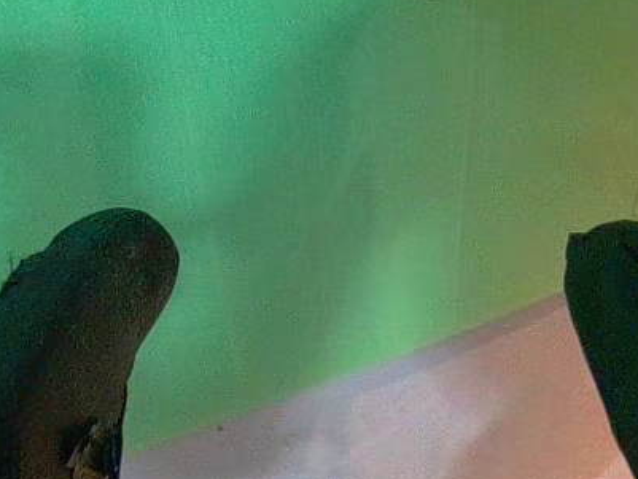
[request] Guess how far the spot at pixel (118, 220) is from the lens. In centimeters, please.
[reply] 9.5 centimeters
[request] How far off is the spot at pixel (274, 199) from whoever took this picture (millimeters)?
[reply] 275 millimeters
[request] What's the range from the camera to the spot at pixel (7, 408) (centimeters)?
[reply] 6.2 centimeters
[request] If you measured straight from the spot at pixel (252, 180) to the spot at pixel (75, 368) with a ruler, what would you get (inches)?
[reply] 7.7 inches
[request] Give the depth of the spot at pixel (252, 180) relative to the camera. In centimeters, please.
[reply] 26.4 centimeters
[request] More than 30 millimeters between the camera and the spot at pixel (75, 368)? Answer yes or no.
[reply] Yes
